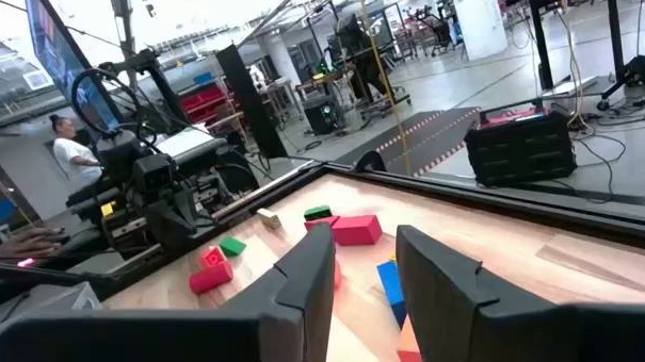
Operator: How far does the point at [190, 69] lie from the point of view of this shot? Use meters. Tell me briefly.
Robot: Depth: 4.4 metres.
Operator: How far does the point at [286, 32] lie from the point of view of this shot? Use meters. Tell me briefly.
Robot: Depth: 4.8 metres.
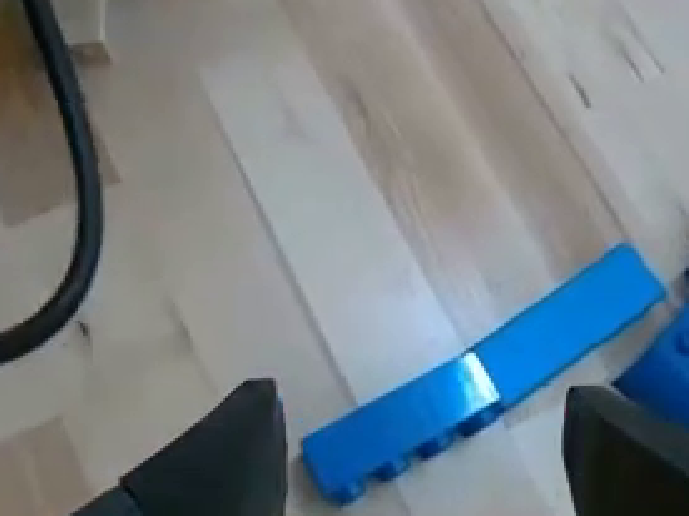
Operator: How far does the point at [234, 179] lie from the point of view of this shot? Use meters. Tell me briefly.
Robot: Depth: 0.3 metres.
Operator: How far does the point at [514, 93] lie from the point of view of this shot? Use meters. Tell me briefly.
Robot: Depth: 0.3 metres.
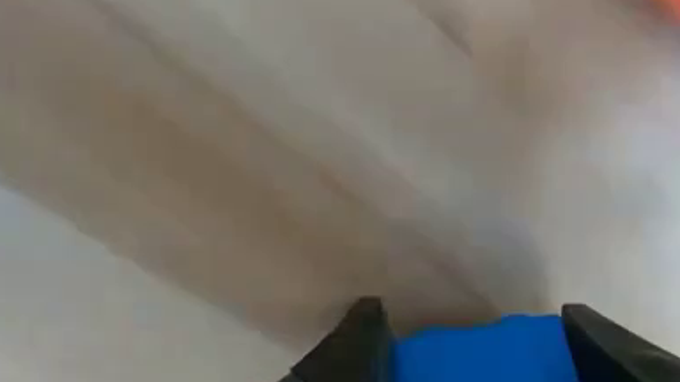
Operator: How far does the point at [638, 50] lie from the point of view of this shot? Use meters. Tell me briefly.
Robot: Depth: 0.1 metres.
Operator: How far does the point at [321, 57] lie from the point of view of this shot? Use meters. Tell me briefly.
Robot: Depth: 0.1 metres.
